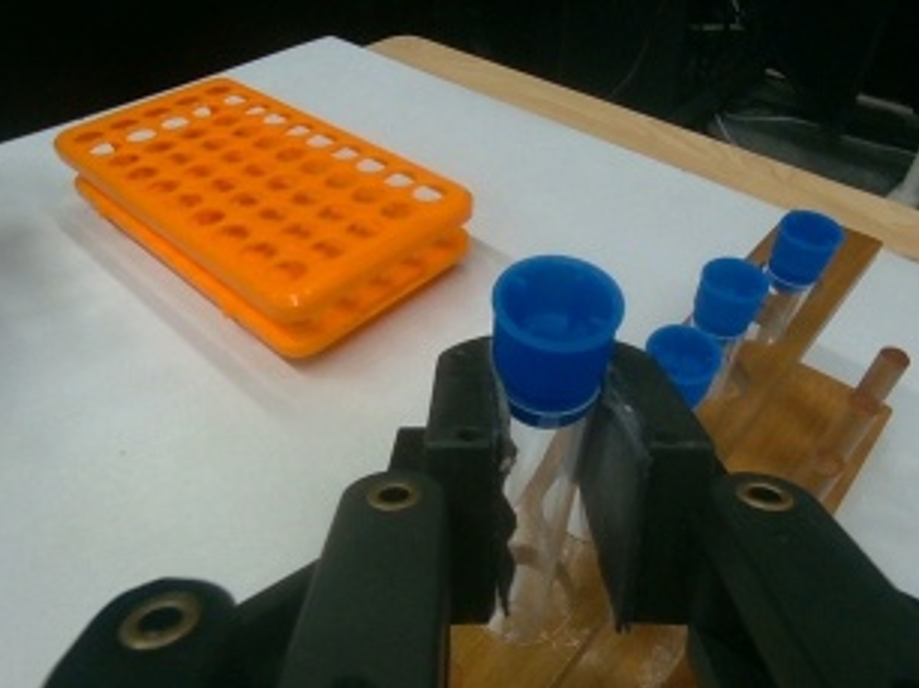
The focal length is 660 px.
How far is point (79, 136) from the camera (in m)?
0.39
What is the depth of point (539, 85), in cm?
60.0
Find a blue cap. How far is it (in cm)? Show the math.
Location: (812, 232)
Edge pixels: (779, 279), (823, 214)
Size in the image = sqrt((823 - 779)^2 + (279 - 214)^2) = 78 px
Physical size ≈ 2.1 cm
Distance from the camera = focal length * physical size / size in the image = 660 * 2.1 / 78 = 17.8 cm
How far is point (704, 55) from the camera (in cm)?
169.2
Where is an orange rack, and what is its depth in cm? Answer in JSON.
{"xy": [298, 220], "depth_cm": 32.2}
